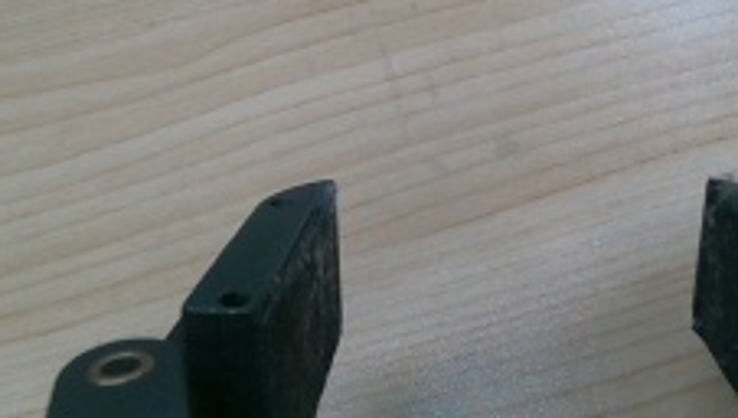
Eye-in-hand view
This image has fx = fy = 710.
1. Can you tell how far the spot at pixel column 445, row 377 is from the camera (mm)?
approx. 131mm
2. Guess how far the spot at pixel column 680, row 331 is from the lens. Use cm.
approx. 12.8cm
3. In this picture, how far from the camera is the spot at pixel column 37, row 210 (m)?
approx. 0.170m
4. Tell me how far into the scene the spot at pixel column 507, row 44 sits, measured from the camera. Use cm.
approx. 17.6cm
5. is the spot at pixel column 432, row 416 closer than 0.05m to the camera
no
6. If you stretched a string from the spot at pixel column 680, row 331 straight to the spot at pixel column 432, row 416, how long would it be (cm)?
approx. 4.9cm
